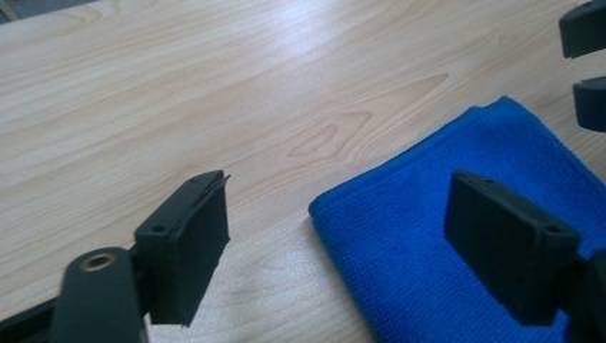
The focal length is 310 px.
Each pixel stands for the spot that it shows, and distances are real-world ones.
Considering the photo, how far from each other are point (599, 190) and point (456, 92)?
0.314 feet

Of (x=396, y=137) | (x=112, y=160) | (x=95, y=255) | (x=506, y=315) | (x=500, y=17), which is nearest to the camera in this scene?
(x=95, y=255)

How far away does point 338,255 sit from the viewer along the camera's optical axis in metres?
0.141

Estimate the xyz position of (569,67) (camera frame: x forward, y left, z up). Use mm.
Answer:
(233, -203, 78)

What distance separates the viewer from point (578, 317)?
6.0 centimetres

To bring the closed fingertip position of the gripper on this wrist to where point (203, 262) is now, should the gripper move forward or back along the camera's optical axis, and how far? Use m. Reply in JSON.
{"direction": "back", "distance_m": 0.033}

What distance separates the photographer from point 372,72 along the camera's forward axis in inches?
8.46

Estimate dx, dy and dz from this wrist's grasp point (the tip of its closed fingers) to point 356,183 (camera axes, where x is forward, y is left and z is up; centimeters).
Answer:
(4.1, -1.6, 0.0)

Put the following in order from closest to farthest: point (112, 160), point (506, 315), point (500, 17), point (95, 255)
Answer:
point (95, 255) → point (506, 315) → point (112, 160) → point (500, 17)

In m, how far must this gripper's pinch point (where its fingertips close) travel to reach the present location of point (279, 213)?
0.054

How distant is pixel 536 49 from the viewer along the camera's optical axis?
0.241m

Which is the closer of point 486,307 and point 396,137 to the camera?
point 486,307

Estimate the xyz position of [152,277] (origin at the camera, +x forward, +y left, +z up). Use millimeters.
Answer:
(66, 32, -23)

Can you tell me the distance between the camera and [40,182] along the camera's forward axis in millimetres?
158

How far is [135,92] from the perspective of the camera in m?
0.192

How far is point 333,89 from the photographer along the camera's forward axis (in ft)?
0.671

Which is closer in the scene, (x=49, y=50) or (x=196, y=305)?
(x=196, y=305)

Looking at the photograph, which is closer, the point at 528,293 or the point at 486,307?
the point at 528,293

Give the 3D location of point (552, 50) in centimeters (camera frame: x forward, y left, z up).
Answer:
(24.1, -19.7, 9.4)

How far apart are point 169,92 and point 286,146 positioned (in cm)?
8.3

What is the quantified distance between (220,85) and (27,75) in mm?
119

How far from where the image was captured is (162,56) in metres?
0.208

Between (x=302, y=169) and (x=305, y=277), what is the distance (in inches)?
2.30

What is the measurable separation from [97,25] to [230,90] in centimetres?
11.5

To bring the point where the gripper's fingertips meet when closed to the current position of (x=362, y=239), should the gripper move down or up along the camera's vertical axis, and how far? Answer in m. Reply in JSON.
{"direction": "down", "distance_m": 0.025}

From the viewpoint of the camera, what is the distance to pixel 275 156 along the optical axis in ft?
0.578

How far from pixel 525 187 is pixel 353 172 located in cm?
9.3
